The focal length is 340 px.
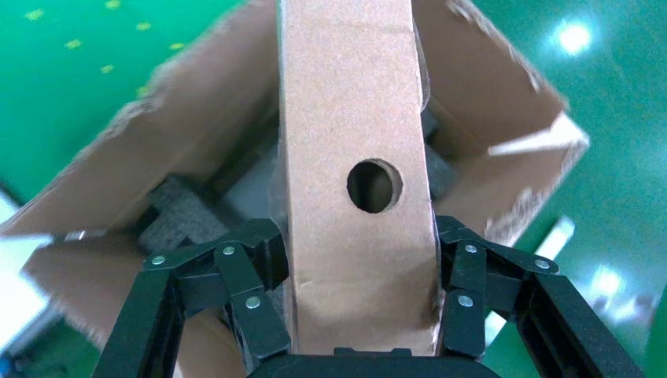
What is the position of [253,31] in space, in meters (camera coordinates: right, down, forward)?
(-0.078, -0.154, 0.326)

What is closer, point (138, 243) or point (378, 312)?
point (378, 312)

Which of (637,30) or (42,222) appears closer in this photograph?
(42,222)

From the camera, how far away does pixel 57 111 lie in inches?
18.92

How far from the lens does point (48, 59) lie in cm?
47.8

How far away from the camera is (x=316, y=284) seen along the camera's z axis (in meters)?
0.111

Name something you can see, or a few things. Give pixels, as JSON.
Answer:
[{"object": "box", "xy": [353, 110]}]

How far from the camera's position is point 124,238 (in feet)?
1.236

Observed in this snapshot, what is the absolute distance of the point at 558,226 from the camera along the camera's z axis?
58.2 centimetres

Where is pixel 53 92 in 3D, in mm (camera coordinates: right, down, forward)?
(-398, -142, 480)

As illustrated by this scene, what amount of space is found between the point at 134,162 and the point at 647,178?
786mm

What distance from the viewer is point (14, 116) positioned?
1.554 feet

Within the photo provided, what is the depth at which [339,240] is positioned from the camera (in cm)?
11.3

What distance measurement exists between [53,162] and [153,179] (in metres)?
0.244

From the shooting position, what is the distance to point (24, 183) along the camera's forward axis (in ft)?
1.558

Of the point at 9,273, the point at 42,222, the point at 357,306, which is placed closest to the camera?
the point at 357,306

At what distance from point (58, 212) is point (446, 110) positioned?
41.7 centimetres

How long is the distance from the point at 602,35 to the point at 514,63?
42.4cm
